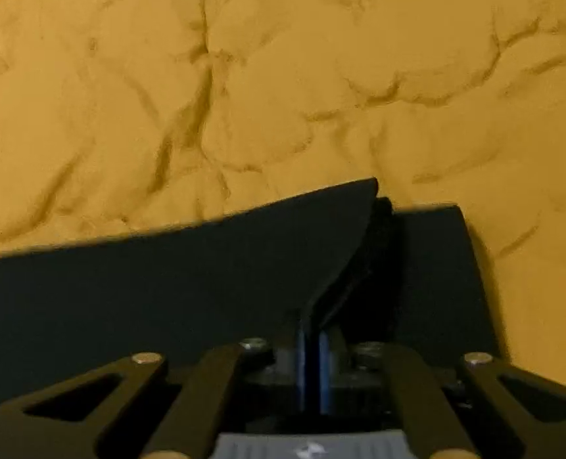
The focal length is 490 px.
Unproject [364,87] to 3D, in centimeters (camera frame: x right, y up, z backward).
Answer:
(4.7, 8.2, -27.3)

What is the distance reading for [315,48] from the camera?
1.029 feet

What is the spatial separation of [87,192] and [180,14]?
8.18 inches

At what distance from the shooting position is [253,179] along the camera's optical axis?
270mm

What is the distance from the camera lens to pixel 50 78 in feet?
1.542

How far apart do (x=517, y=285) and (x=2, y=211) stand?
1.212ft

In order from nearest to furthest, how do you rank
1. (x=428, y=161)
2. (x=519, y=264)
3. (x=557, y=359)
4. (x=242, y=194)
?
(x=557, y=359)
(x=519, y=264)
(x=428, y=161)
(x=242, y=194)

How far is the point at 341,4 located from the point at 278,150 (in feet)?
0.458

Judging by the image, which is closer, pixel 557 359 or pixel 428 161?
pixel 557 359

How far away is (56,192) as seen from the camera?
13.29 inches

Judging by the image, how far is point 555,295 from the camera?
165mm

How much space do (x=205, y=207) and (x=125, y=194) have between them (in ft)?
0.217

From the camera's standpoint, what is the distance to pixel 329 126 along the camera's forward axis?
0.268 meters

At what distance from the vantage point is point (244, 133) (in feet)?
0.969

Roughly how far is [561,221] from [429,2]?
188mm

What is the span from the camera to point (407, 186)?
22.3 centimetres

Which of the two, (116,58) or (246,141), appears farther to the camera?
(116,58)

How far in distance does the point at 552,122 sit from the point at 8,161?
43.3 centimetres

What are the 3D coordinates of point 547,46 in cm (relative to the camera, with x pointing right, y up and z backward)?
(14.7, 10.2, -23.2)

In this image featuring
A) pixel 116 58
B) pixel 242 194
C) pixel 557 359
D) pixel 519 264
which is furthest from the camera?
pixel 116 58

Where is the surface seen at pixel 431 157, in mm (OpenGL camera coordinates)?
(71, 34, -227)

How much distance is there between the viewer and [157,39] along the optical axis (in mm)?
409

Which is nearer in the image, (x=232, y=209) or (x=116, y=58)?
(x=232, y=209)
